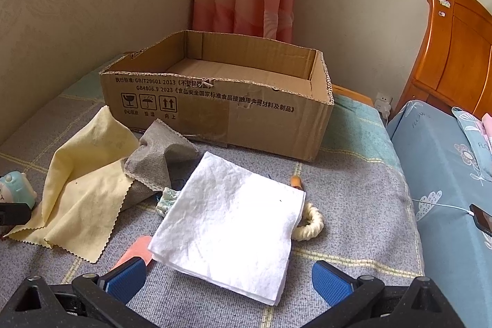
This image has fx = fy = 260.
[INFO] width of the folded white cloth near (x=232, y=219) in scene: 9.1 centimeters
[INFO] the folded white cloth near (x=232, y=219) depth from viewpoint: 19.8 centimeters
